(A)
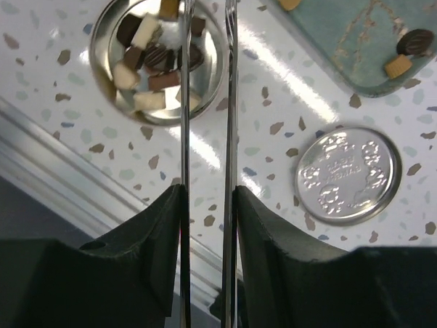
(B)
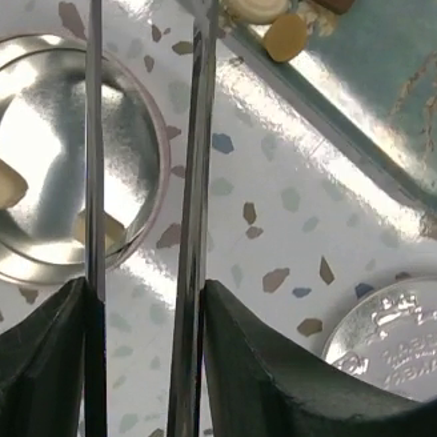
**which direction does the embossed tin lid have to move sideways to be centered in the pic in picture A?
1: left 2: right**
1: left

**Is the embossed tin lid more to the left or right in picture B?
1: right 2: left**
1: right

